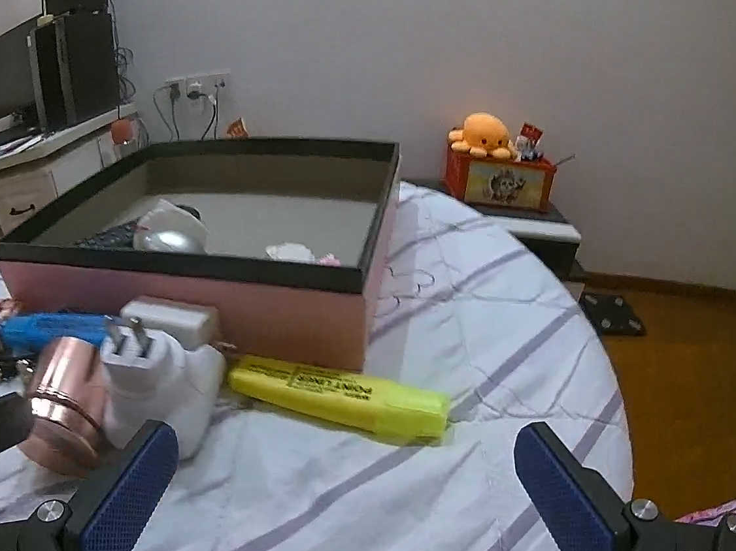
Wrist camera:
Operator: how far away is the cylinder from the camera in this shot
I need it in cm.
Robot: Its depth is about 13.8cm.
Operator: The red box vs the yellow highlighter, which is nearer the lens?
Robot: The closer one is the yellow highlighter.
Operator: Distance of the round table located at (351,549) from the lens? I need it in cm.
Robot: 12.7cm from the camera.
